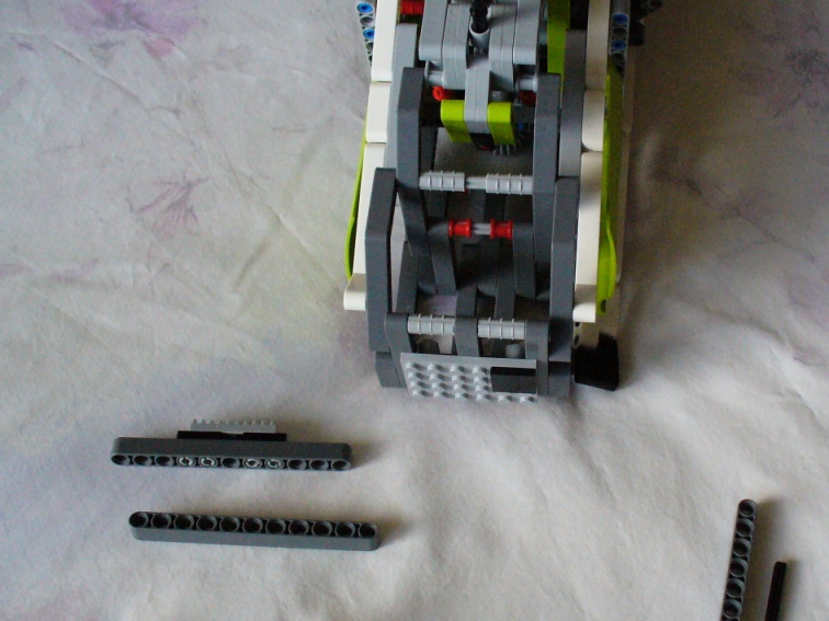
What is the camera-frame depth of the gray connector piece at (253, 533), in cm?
42.6
